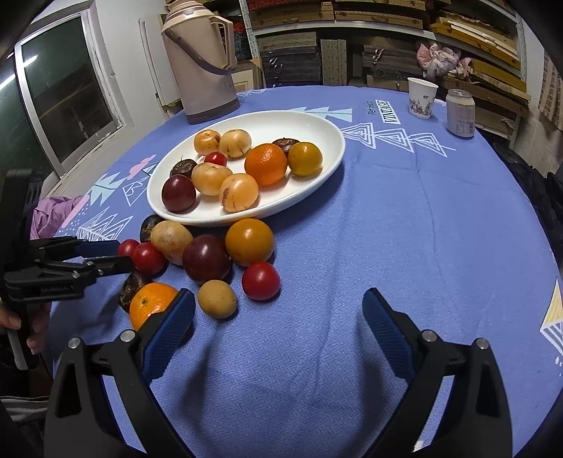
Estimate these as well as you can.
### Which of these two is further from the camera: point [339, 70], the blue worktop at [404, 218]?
point [339, 70]

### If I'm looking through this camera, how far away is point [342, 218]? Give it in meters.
about 0.20 m

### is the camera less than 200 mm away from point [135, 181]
no

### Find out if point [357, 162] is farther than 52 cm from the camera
no

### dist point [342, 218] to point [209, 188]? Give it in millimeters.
about 137 mm

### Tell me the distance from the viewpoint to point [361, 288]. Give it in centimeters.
about 15 cm

